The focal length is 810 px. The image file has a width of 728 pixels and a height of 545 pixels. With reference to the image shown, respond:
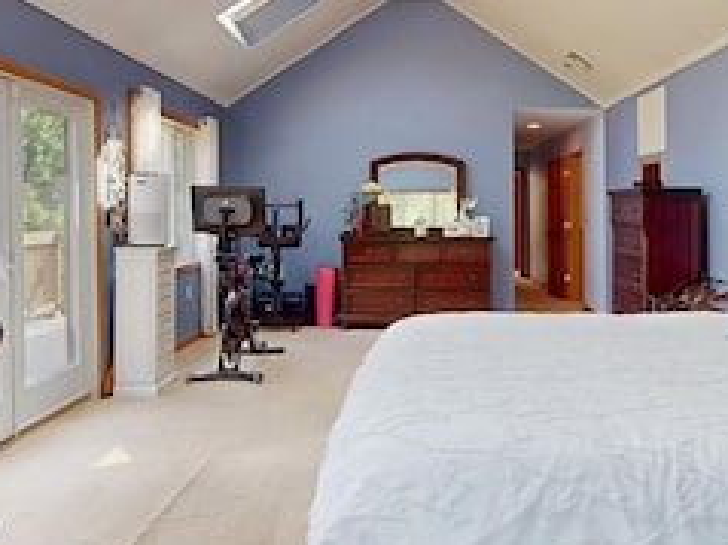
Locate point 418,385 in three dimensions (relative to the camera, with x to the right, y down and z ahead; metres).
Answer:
(0.14, 0.27, 2.05)

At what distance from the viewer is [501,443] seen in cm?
159

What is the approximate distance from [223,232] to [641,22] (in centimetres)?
333

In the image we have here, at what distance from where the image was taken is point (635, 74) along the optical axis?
6.48 meters

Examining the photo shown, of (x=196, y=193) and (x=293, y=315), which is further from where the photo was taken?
(x=293, y=315)

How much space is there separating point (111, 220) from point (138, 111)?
854 mm

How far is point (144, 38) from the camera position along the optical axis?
552 centimetres

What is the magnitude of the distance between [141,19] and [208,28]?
844 millimetres

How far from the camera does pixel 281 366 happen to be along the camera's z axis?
239 inches

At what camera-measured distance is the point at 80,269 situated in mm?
5074

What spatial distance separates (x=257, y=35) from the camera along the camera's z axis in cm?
693

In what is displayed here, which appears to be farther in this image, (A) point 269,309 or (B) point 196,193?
(A) point 269,309

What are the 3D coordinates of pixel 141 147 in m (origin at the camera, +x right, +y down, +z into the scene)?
(-1.57, -0.91, 5.82)

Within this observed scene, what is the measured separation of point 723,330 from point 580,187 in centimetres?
631

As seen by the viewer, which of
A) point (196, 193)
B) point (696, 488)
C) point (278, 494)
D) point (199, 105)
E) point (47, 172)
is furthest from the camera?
point (199, 105)

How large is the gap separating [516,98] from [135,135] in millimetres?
4039

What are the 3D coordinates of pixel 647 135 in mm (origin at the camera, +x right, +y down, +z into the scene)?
(2341, -1142, 6484)

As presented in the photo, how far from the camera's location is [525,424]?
1.68m

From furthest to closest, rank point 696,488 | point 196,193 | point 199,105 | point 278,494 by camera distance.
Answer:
point 199,105
point 196,193
point 278,494
point 696,488

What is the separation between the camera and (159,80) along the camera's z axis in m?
6.38

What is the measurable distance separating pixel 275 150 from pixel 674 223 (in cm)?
440

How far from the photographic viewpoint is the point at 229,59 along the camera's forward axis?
697 centimetres

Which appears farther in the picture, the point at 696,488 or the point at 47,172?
the point at 47,172
